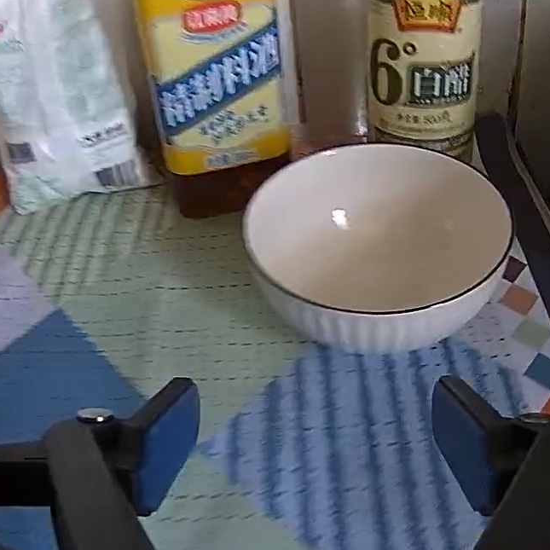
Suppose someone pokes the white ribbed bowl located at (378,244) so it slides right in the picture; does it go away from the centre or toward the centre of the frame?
away from the centre
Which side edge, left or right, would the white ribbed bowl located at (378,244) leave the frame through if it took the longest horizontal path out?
left
